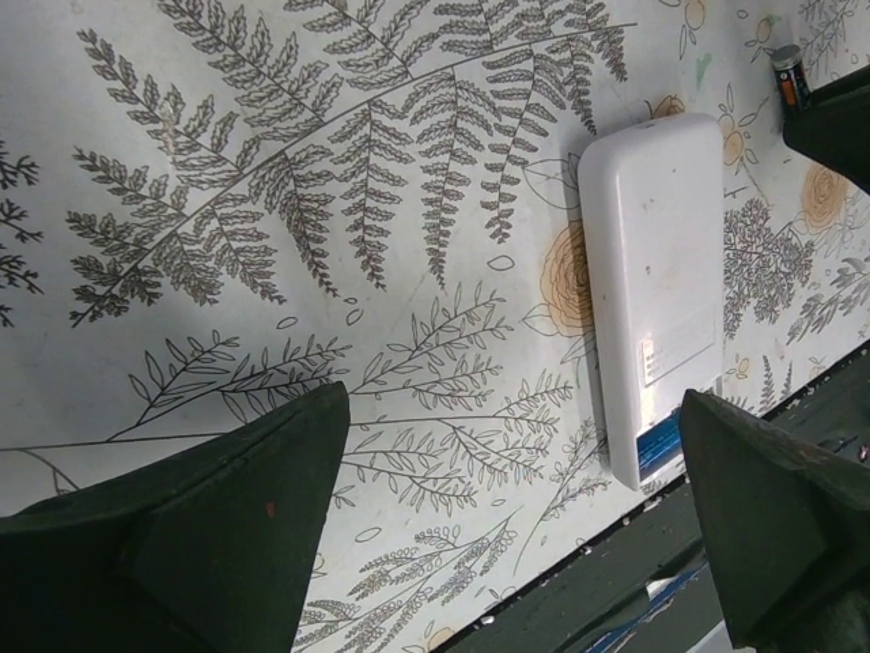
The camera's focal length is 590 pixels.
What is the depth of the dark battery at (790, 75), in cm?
22.0
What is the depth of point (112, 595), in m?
0.064
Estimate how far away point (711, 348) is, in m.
0.220
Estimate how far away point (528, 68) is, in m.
0.159
